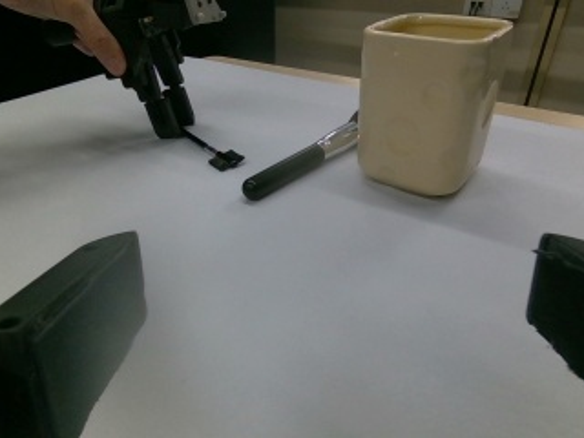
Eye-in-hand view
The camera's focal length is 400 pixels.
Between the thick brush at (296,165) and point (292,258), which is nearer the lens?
point (292,258)
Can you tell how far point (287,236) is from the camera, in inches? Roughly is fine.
10
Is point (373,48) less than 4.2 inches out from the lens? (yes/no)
no
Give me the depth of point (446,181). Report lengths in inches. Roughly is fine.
11
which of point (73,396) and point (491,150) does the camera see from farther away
point (491,150)
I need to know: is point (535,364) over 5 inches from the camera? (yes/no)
yes
